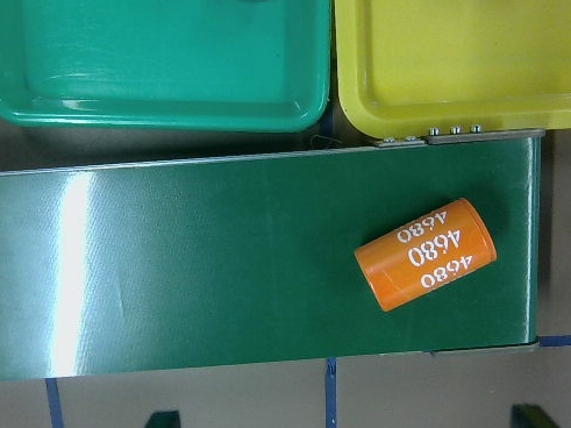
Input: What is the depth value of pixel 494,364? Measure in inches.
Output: 18.4 in
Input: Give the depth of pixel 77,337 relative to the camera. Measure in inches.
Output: 15.5 in
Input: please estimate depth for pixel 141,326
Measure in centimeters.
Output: 39.0 cm
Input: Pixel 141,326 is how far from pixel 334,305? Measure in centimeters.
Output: 14.0 cm
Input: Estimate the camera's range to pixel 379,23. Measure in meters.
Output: 0.407 m
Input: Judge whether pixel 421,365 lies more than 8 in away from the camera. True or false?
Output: true
